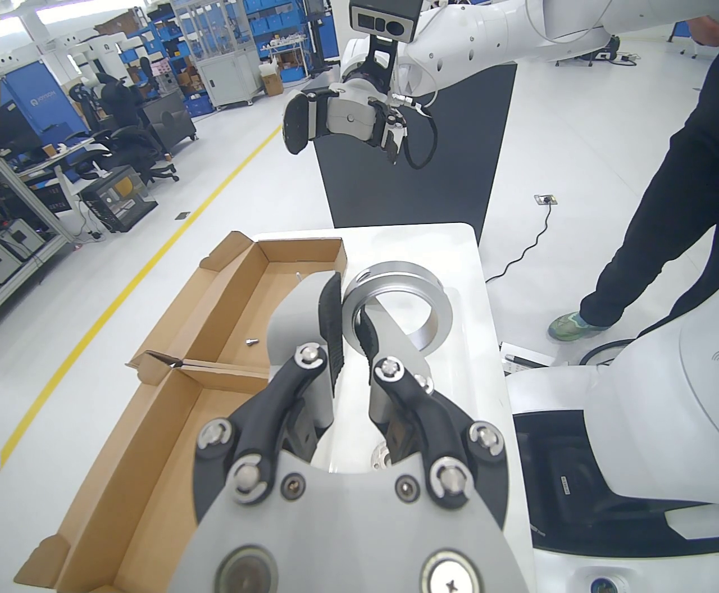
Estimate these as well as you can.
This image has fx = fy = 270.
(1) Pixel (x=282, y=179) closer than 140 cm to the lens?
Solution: no
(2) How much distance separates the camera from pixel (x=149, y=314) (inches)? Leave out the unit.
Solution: 67.0
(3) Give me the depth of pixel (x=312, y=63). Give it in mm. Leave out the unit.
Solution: 5334
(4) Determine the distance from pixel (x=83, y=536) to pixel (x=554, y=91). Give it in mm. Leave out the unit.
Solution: 5213
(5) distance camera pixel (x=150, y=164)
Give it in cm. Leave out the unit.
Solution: 316.5
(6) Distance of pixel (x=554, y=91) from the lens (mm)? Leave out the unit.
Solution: 3271
